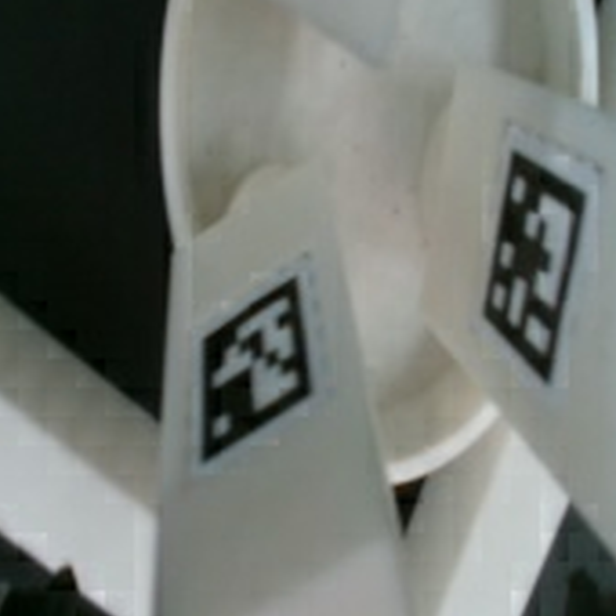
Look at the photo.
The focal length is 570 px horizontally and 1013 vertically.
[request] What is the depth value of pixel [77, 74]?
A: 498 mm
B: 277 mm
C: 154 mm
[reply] C
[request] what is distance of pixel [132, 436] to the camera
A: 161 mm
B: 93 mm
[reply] A
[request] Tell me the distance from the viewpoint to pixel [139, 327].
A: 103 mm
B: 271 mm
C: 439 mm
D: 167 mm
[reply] D
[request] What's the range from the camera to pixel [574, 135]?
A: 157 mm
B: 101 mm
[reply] B
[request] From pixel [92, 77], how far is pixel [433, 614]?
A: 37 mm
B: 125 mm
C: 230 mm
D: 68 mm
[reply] B
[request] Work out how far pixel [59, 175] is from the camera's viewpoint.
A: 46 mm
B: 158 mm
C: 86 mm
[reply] B
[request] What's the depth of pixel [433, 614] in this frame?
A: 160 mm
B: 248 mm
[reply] A
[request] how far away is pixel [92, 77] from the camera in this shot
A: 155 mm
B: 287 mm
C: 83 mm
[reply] A
